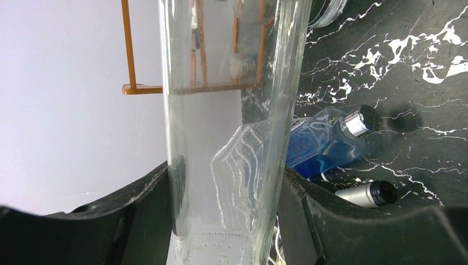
The span of the silver cap located at column 363, row 120 from edge to edge is 1.4 in.
The blue bottle sits 11.6 in from the camera.
From the blue bottle located at column 327, row 140 to the silver cap located at column 363, row 120 it is 1.8 in.
